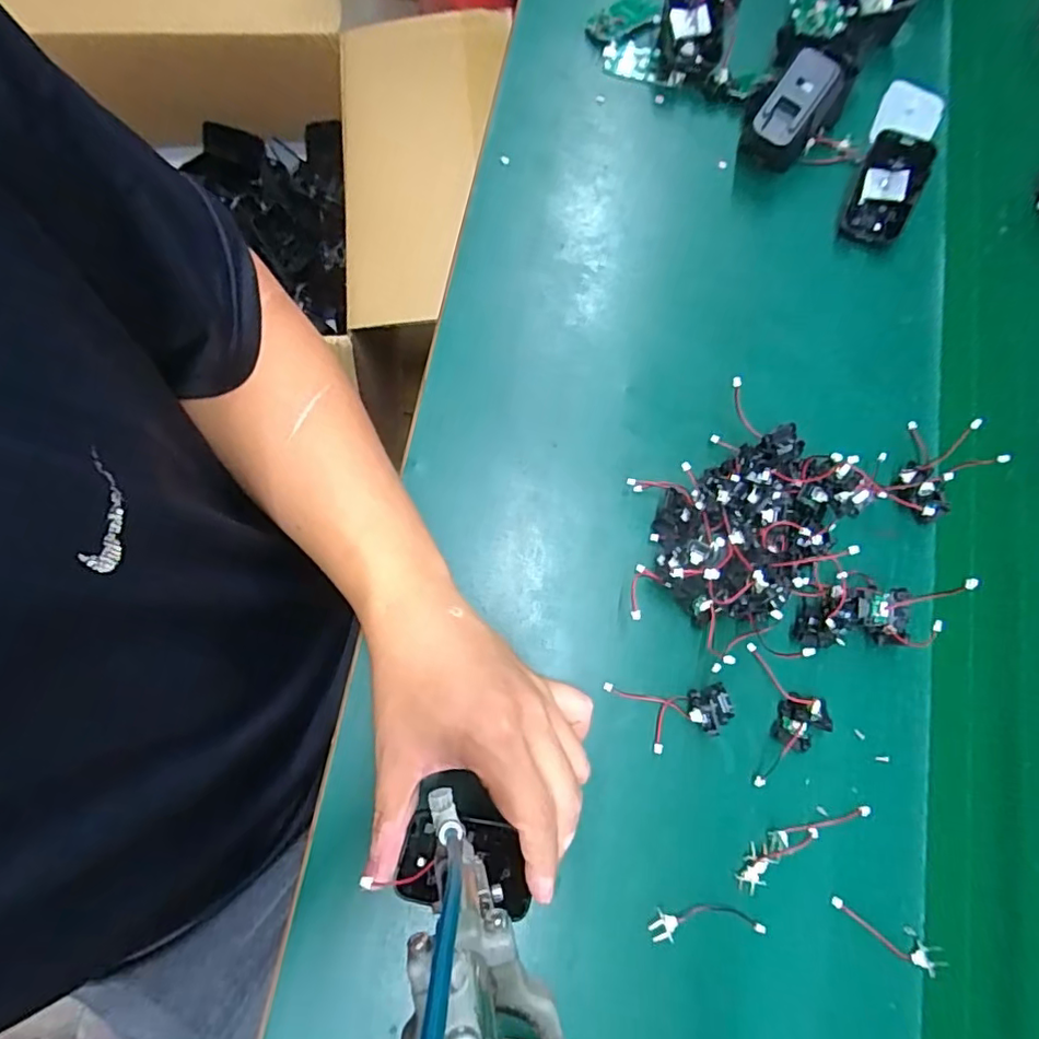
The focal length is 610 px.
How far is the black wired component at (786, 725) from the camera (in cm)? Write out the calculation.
Edges: (752, 643), (757, 788)
Real size ≈ 8.5 cm
Size in pixels = √((757 - 752)² + (788 - 643)²) = 145 px
Distance = focal length · real size / size in pixels = 610 · 8.5 / 145 = 35.8 cm
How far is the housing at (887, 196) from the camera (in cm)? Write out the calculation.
Edges: (909, 136), (863, 245)
Real size ≈ 8.4 cm
Size in pixels = √((909 - 863)² + (245 - 136)²) = 118 px
Distance = focal length · real size / size in pixels = 610 · 8.4 / 118 = 43.4 cm
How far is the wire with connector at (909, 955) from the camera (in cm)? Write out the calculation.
Edges: (834, 895), (940, 969)
Real size ≈ 7.2 cm
Size in pixels = √((940 - 834)² + (969 - 895)²) = 129 px
Distance = focal length · real size / size in pixels = 610 · 7.2 / 129 = 34.0 cm
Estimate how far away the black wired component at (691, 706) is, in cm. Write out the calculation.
Edges: (605, 692), (728, 692)
Real size ≈ 7.1 cm
Size in pixels = 728 - 605 = 123 px
Distance = focal length · real size / size in pixels = 610 · 7.1 / 123 = 35.2 cm
